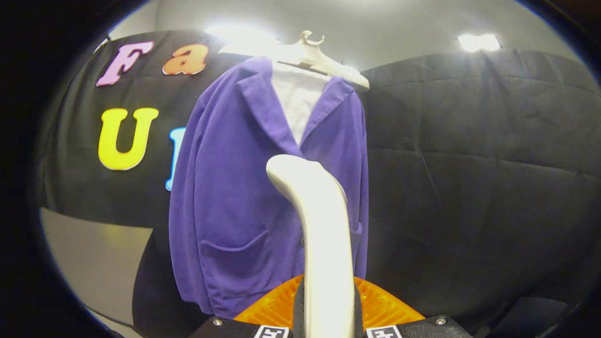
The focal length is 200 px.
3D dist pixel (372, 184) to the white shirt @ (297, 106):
64 cm
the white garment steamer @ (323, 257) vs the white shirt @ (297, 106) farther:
the white shirt
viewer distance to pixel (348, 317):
7 cm
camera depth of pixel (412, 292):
56 cm
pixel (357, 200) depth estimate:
42 cm
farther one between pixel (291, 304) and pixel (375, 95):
pixel (375, 95)
